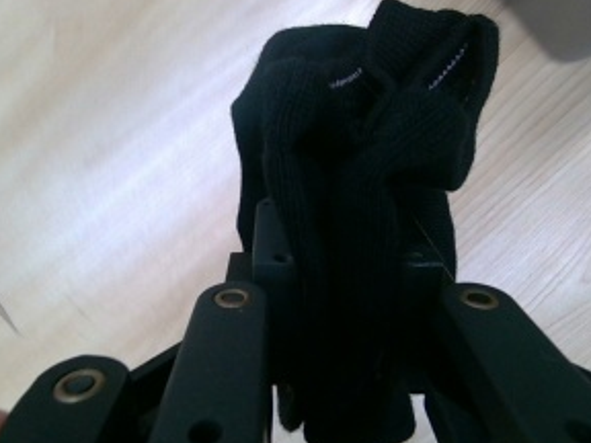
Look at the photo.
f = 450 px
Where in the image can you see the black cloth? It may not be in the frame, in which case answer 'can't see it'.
x=362, y=163

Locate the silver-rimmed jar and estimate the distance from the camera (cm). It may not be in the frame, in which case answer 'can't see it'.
can't see it

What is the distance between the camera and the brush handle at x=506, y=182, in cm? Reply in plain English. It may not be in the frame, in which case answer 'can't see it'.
can't see it

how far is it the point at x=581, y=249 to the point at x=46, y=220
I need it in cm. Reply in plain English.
About 28.6 centimetres.

